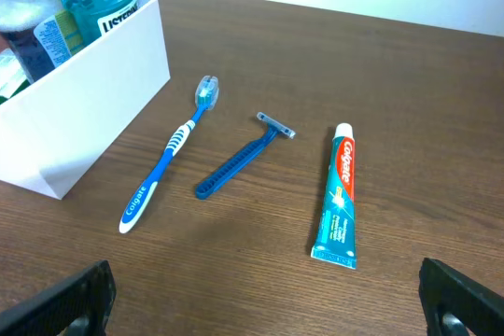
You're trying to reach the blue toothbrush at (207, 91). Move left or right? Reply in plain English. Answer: With the gripper as reference, the blue toothbrush at (207, 91) sits to the left.
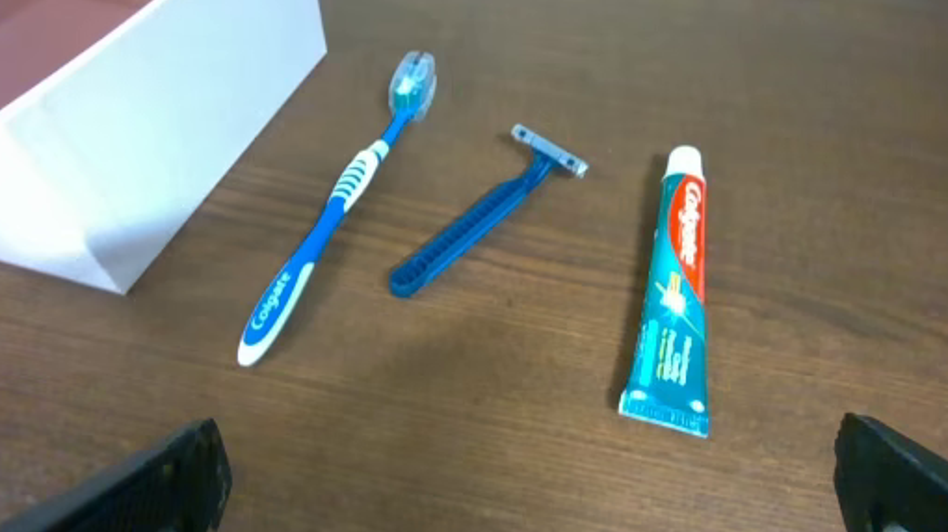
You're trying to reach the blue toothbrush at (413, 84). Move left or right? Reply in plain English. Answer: With the gripper as reference, the blue toothbrush at (413, 84) sits to the left.
